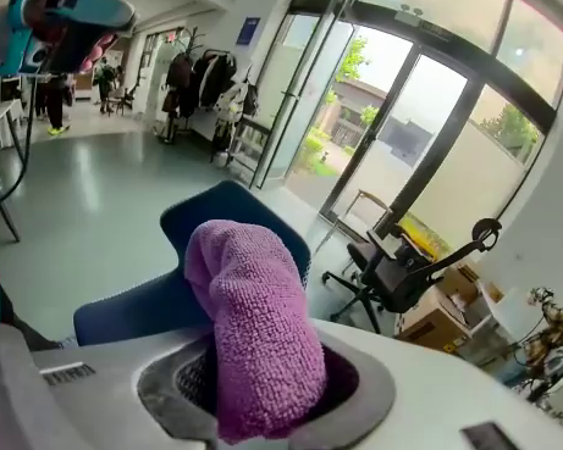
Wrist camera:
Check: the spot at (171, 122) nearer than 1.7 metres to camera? No.
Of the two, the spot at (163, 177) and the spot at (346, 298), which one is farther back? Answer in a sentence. Looking at the spot at (163, 177) and the spot at (346, 298), the one further back is the spot at (163, 177).
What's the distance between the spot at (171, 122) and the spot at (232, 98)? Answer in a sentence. The segment joining the spot at (171, 122) and the spot at (232, 98) has a length of 1.12 metres.
